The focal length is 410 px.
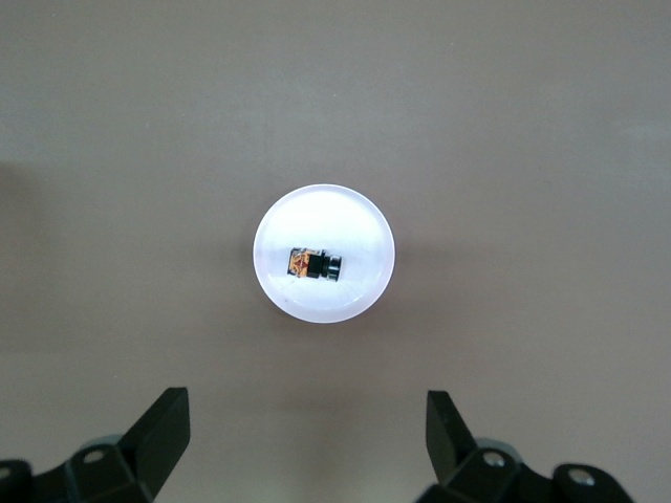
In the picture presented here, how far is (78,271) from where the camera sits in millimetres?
543

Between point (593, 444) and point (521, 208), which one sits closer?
point (521, 208)

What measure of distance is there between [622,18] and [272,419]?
0.710 metres

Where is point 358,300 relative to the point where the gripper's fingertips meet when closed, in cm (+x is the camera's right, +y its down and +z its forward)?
(3.8, 0.4, 38.7)

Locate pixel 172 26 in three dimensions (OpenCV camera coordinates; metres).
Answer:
(-0.204, -0.279, 0.495)

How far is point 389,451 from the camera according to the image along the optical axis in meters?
0.600

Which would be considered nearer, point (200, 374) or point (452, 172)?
point (452, 172)

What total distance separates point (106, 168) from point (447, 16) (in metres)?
0.474

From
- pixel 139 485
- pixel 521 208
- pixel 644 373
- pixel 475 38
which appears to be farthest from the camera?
pixel 644 373

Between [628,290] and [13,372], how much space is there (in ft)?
2.875

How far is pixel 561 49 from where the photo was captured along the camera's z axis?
0.513 metres

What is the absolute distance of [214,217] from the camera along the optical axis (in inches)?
21.11

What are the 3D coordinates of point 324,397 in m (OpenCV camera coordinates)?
(-0.020, 0.209, 0.584)

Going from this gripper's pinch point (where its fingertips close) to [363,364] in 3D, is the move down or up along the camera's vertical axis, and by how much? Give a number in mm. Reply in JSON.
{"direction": "down", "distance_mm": 98}

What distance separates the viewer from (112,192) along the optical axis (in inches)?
20.73

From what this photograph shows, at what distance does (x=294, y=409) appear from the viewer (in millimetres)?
586

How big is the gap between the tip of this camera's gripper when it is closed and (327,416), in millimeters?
461

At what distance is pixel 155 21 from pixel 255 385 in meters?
0.492

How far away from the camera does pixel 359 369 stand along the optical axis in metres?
0.579

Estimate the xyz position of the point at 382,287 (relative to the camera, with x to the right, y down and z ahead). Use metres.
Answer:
(0.059, 0.046, 0.543)

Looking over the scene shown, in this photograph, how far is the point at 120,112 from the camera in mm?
510

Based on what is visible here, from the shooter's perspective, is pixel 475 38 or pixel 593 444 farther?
pixel 593 444

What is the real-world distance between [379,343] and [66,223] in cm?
45.0

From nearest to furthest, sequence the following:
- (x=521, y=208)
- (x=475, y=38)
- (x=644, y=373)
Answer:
(x=475, y=38), (x=521, y=208), (x=644, y=373)

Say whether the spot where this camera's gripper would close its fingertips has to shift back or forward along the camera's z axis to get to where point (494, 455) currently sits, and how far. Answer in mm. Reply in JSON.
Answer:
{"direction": "back", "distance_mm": 59}

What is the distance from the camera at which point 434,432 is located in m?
0.135

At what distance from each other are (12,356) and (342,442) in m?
0.482
